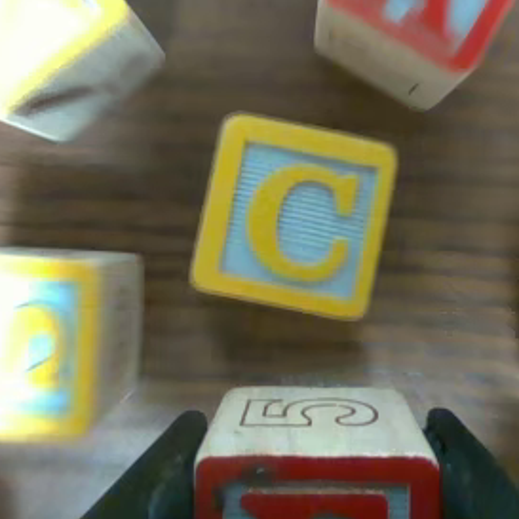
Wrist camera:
Question: Counting the yellow-framed cube near (21, 314) and the yellow cube near (299, 179), how many lie further left in the image than the yellow cube near (299, 179): one or none?
Answer: one

Question: A person facing the same way as the camera: which side of the yellow cube near (299, 179) is the yellow-framed cube near (21, 314) on for them, right or left?
Answer: left

